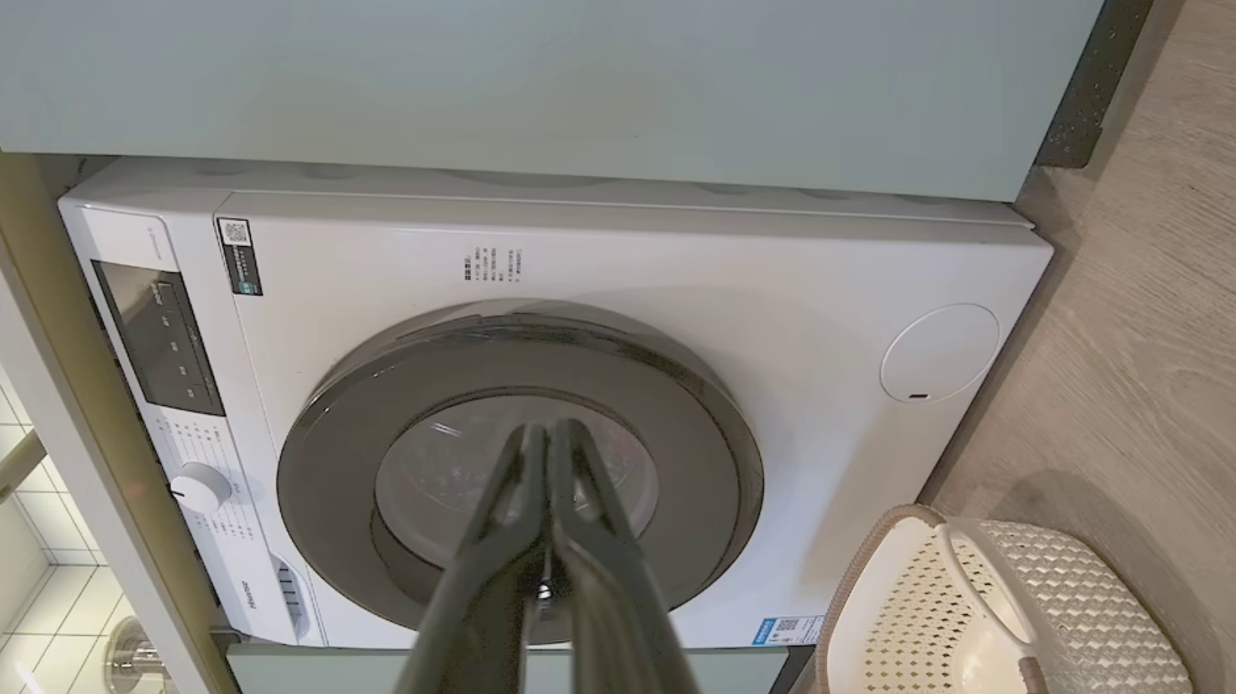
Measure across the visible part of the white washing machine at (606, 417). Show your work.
Actual span: about 82.6 cm
Opposite edges: (137, 398), (952, 432)
Span in the image = sqrt((952 - 137)^2 + (432 - 398)^2) = 816 px
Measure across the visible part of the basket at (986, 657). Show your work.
Actual span: about 31.4 cm
Opposite edges: (817, 657), (1177, 657)
Span in the image = 1177 - 817 = 360 px
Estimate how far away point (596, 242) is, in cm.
51.0
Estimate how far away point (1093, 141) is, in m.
0.528
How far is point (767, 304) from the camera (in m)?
0.554
